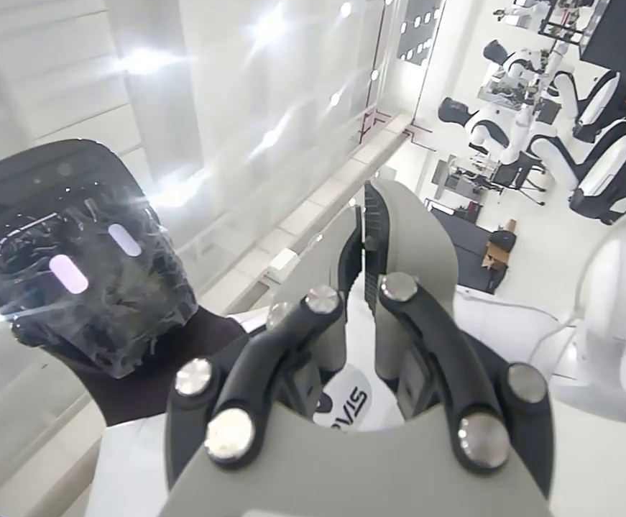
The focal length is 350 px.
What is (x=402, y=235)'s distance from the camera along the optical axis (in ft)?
0.332

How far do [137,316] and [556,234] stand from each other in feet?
12.802

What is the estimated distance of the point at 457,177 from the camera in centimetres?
589.4

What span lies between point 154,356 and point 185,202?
14.551 ft

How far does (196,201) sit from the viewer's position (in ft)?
15.104

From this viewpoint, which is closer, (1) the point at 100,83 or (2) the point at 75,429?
(1) the point at 100,83

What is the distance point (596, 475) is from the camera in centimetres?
154.8

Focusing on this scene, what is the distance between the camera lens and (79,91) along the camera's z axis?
118.26 inches

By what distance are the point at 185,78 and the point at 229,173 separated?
142.0cm

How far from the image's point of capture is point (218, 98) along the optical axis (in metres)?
4.041

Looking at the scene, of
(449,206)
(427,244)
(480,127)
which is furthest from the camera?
(449,206)

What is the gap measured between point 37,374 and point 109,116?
2.561m

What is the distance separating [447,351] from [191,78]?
4325mm

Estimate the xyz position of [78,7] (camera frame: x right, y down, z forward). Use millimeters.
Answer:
(-1925, -2017, 2635)

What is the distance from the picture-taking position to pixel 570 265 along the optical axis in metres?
2.642

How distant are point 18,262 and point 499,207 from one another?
633.4cm

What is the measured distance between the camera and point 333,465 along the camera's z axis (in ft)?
0.208

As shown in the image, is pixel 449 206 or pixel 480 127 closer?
pixel 480 127

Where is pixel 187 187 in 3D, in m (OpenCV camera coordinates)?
(-1.492, -0.881, 4.403)

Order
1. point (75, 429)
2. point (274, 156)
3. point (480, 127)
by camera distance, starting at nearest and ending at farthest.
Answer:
point (480, 127) < point (75, 429) < point (274, 156)

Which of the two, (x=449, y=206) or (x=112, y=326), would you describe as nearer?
(x=112, y=326)

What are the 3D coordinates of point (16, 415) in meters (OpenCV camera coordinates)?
(-2.810, 1.505, 3.625)

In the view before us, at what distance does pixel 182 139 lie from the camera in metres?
4.018
